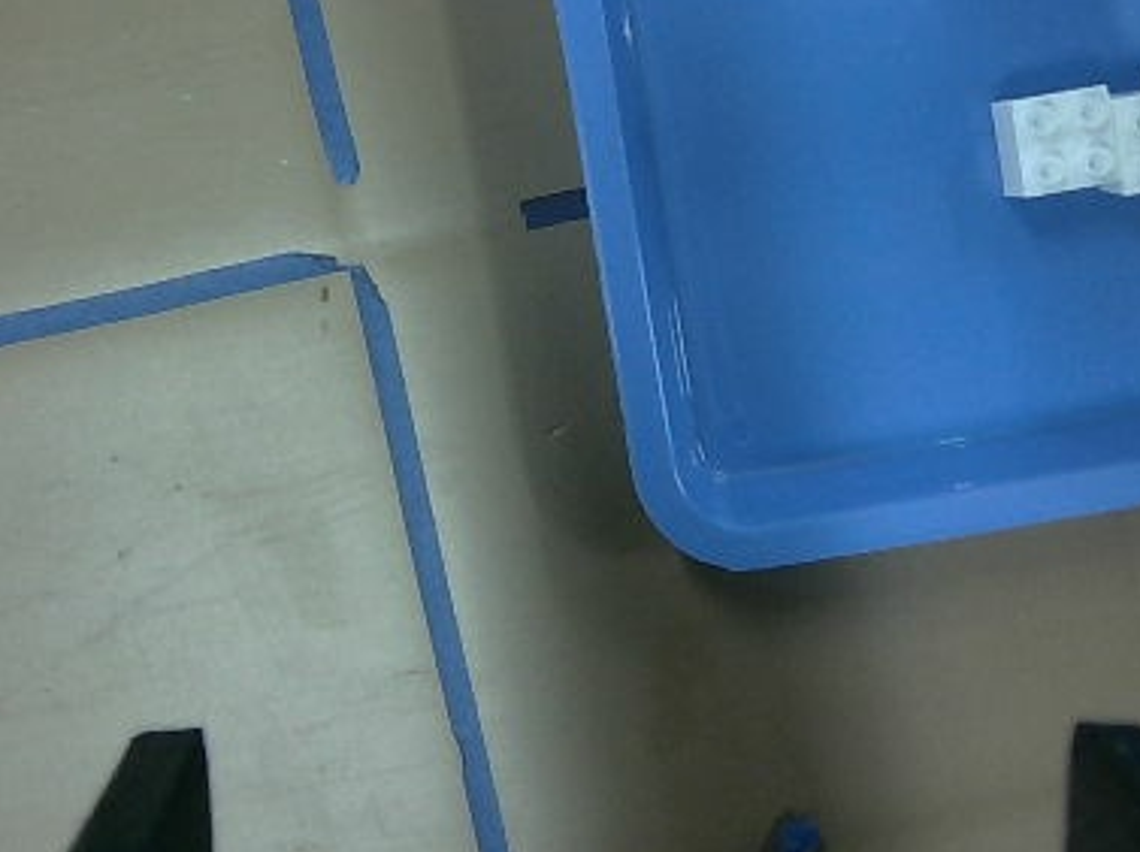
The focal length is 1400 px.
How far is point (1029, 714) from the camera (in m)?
0.485
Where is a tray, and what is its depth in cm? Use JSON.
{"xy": [836, 358], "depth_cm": 47.6}
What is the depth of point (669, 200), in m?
0.472
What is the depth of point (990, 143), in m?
0.472
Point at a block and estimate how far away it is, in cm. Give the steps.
Pixel: (1102, 140)
Edges: (1103, 85), (1106, 191)
Size in the image = √((1106 − 1103)² + (191 − 85)²) = 106 px
True size ≈ 3.4 cm
Distance from the camera = focal length × true size / size in the image = 1400 × 3.4 / 106 = 44.9 cm
